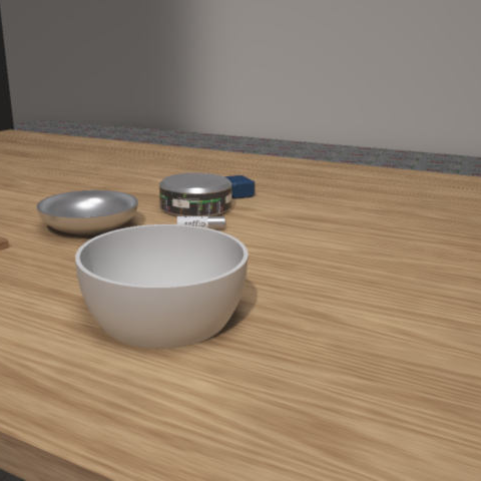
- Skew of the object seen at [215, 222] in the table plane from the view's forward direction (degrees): 83 deg
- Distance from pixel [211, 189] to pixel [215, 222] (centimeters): 5.1 centimeters
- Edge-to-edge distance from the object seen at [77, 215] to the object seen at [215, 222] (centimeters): 4.3 centimeters
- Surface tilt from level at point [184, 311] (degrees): 82 deg
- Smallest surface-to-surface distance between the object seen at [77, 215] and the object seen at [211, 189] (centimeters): 3.7 centimeters
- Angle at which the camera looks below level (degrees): 20 deg
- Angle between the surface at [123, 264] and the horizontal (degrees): 75 deg
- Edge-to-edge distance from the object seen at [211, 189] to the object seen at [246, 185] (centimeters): 1.8 centimeters
